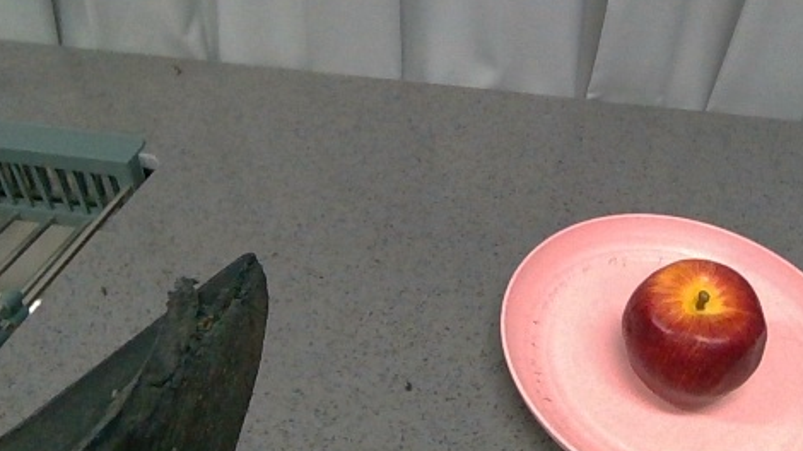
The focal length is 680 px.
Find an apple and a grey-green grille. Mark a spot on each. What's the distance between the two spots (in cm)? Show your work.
Apple: pixel (696, 330), depth ≈ 37.4 cm
Grey-green grille: pixel (38, 168), depth ≈ 61.9 cm
Difference in the image plane ≈ 53.0 cm
Depth difference = 61.9 - 37.4 = 24.5 cm
Straight-line distance = √(difference in the image plane² + depth difference²) = √(53.0² + 24.5²) = 58.4 cm
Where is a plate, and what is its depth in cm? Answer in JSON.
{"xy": [585, 366], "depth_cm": 42.9}
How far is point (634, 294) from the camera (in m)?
0.405
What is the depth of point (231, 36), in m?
0.742
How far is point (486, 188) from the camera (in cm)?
59.1
